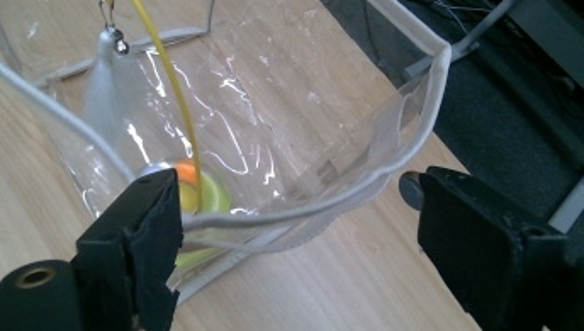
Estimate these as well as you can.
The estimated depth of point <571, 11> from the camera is 1.37 metres.
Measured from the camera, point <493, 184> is 1.45 metres away.
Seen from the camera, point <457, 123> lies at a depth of 1.52 metres.
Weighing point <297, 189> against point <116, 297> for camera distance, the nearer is point <116, 297>.
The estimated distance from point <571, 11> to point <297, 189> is 1.52 metres.
